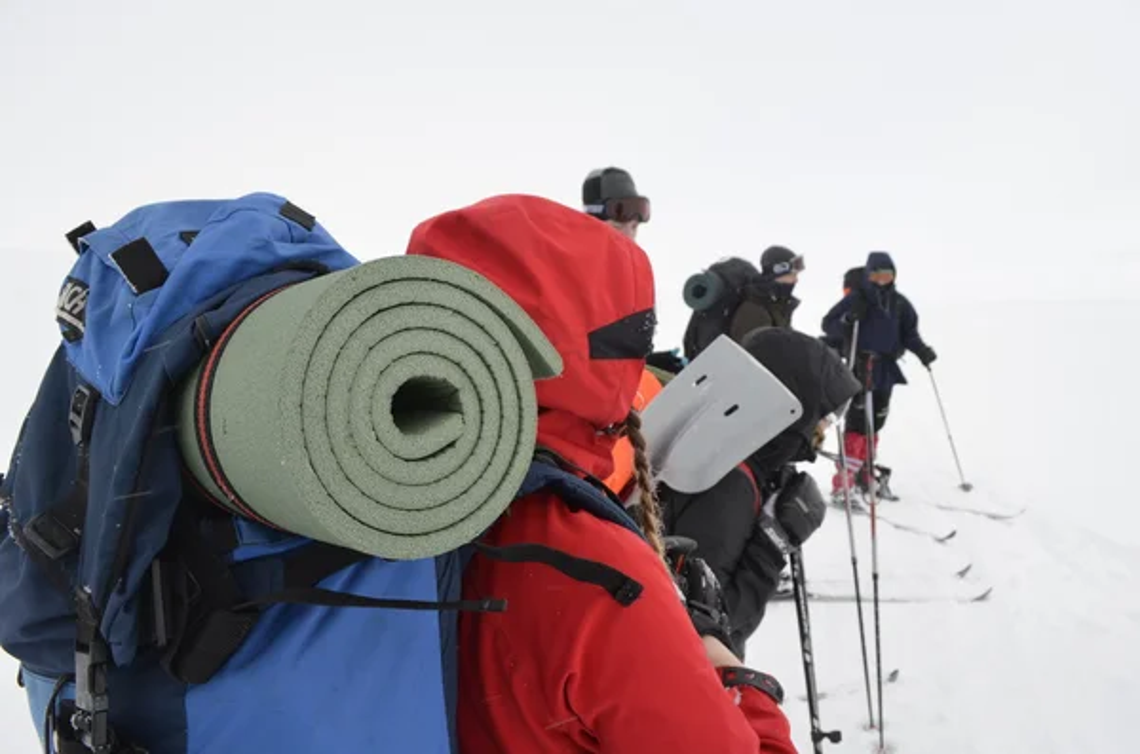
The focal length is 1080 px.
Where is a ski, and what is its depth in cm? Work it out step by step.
Position in the image: (903, 597)
Opposite edges: (808, 597), (988, 597)
Span in the image = 988 - 808 = 180 px
Physical span ≈ 71.3 cm
Depth = focal length × physical span / span in the image = 1080 × 71.3 / 180 = 427.8 cm
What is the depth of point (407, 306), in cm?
121.2
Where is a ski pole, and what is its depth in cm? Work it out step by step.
Position in the image: (852, 538)
Opposite edges: (855, 321), (871, 724)
Span in the image = √((871 - 855)² + (724 - 321)²) = 403 px
Physical span ≈ 134.9 cm
Depth = focal length × physical span / span in the image = 1080 × 134.9 / 403 = 361.5 cm
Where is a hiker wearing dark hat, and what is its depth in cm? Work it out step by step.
Position in the image: (764, 483)
Opposite edges: (734, 650), (814, 339)
Span in the image = √((814 - 734)² + (650 - 339)²) = 321 px
Physical span ≈ 73.6 cm
Depth = focal length × physical span / span in the image = 1080 × 73.6 / 321 = 247.6 cm
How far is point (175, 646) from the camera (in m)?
1.306
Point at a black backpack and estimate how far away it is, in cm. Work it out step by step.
Position in the image: (715, 301)
Opposite edges: (684, 356), (740, 259)
Span in the image = √((740 - 684)² + (356 - 259)²) = 112 px
Physical span ≈ 46.8 cm
Depth = focal length × physical span / span in the image = 1080 × 46.8 / 112 = 451.3 cm
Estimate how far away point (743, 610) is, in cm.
246.3
